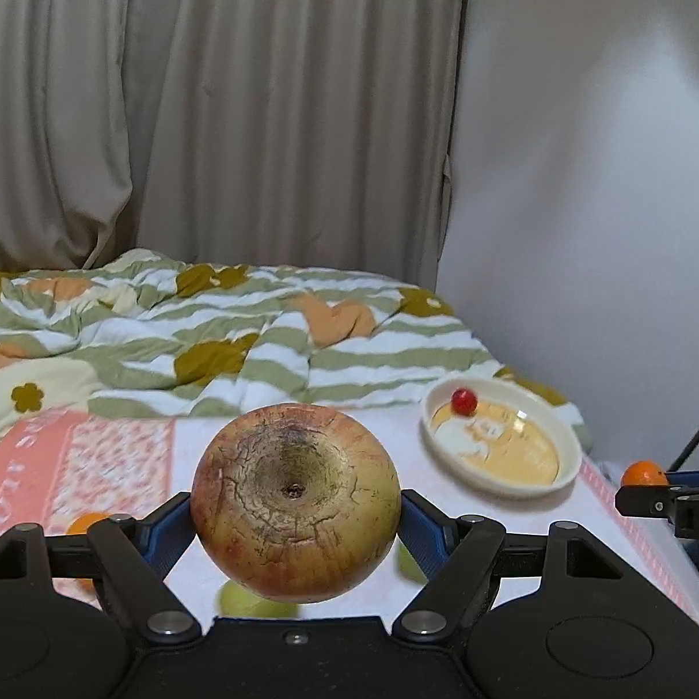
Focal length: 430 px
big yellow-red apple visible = Yes.
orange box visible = No.
